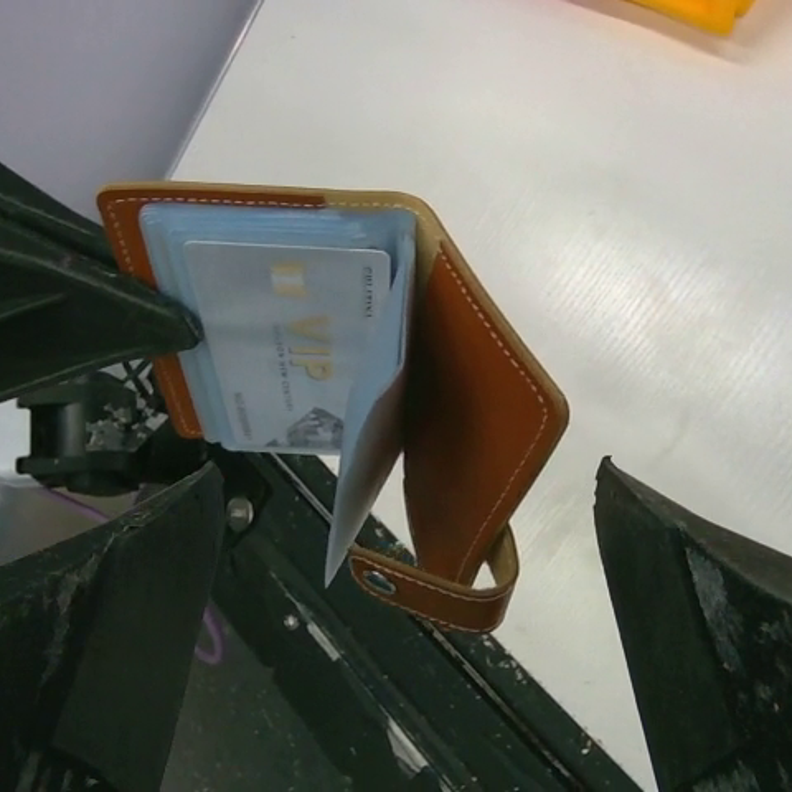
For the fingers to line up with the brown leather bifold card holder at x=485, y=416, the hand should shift eighteen millimetres to the right.
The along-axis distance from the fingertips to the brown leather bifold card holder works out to nine millimetres.
